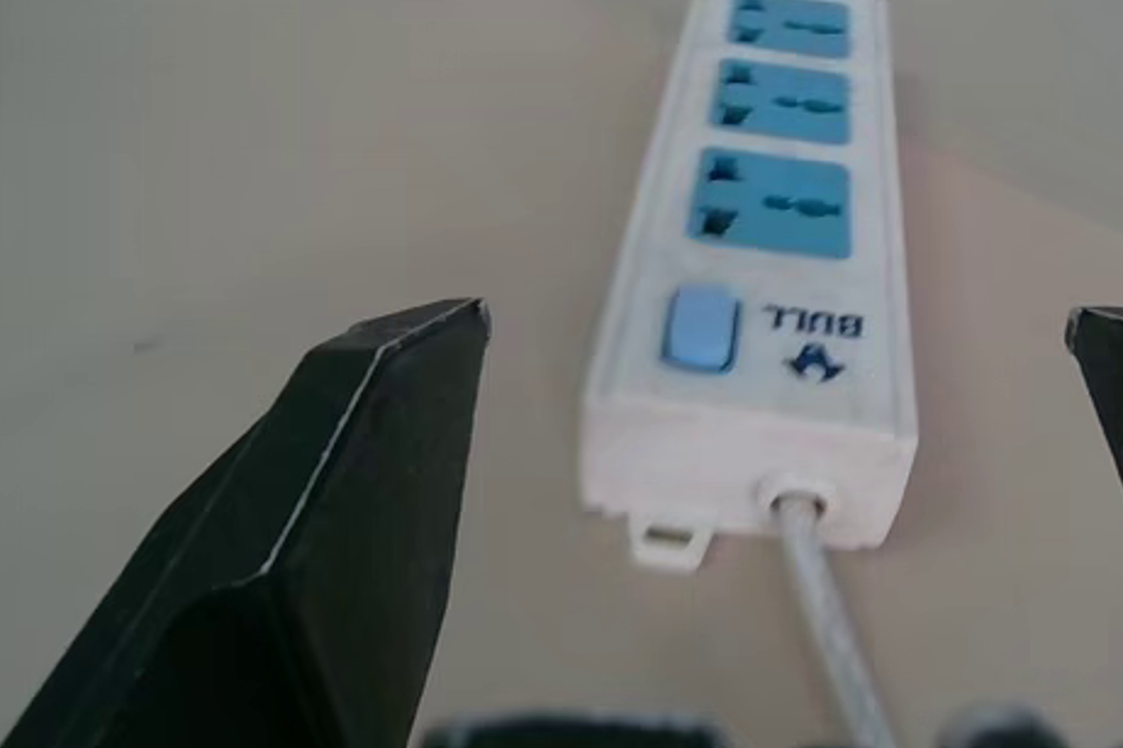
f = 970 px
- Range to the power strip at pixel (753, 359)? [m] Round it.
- ~0.18 meters
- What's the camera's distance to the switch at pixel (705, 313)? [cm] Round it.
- ~19 centimeters
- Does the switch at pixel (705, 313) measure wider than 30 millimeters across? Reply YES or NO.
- NO
